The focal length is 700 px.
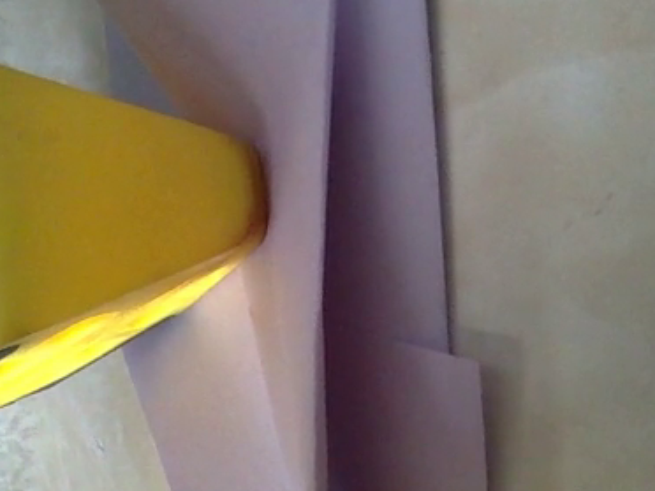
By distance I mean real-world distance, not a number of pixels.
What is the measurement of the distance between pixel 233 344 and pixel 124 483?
8.2 centimetres

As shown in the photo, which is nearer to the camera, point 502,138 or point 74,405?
point 502,138

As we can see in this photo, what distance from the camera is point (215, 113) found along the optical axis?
0.350 ft

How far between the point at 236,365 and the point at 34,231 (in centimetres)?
4.6

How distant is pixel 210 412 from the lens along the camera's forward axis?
12.4cm

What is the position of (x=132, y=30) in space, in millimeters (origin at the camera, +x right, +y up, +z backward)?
(-34, 37, -123)

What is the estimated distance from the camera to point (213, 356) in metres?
0.120

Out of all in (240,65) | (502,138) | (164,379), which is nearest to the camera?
(502,138)

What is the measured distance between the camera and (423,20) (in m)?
0.077

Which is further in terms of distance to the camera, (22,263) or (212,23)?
(212,23)

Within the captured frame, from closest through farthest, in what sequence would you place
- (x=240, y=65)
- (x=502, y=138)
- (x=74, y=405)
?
(x=502, y=138) → (x=240, y=65) → (x=74, y=405)

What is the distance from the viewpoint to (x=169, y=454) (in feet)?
0.459

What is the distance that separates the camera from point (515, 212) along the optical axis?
6.9cm

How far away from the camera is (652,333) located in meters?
0.058

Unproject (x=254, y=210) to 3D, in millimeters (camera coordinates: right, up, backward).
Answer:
(-10, 5, -95)

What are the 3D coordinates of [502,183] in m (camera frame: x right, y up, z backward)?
(0.017, 0.006, -0.070)

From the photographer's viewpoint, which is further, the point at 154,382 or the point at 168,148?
the point at 154,382

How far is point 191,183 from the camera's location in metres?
0.090

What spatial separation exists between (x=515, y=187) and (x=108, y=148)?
4.7cm

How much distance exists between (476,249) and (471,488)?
0.089 feet

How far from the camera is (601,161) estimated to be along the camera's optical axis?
6.1 cm

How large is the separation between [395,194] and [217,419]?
0.201ft

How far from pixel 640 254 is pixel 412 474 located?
0.129 ft
